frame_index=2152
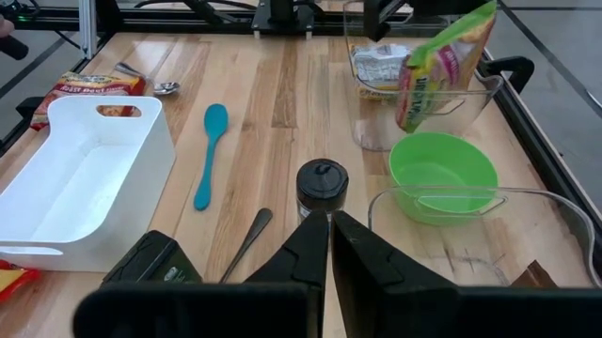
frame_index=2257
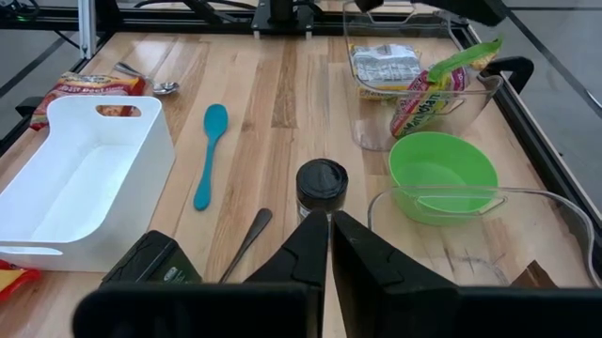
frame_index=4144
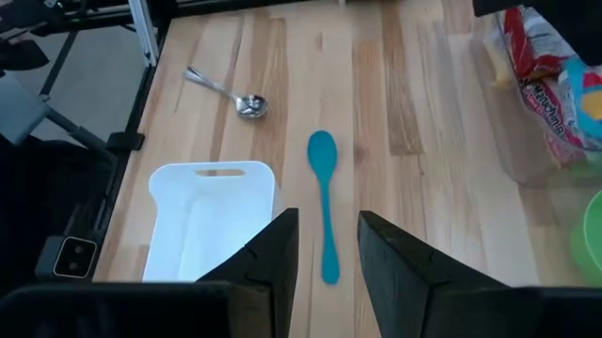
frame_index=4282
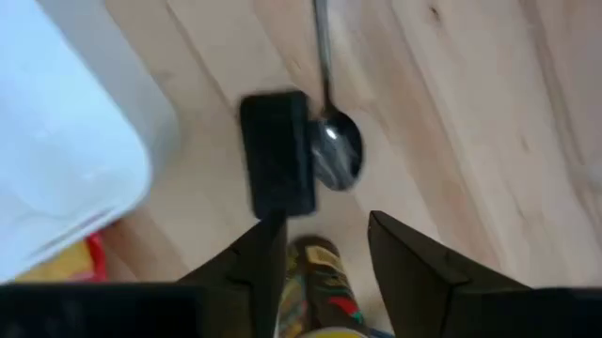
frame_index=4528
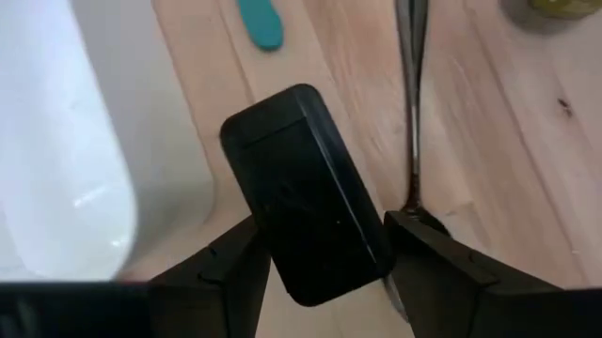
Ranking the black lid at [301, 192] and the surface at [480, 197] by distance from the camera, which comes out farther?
The surface at [480, 197].

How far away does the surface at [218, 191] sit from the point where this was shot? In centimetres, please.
16.8 centimetres.

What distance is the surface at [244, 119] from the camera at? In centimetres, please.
8.2 centimetres.

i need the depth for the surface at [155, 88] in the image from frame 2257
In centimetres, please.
50.3 centimetres.

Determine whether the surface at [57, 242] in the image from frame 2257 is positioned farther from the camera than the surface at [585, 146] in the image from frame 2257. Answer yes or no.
No.

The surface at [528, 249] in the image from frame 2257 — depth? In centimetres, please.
32.9 centimetres.

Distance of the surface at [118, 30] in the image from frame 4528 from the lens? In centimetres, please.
17.4 centimetres.

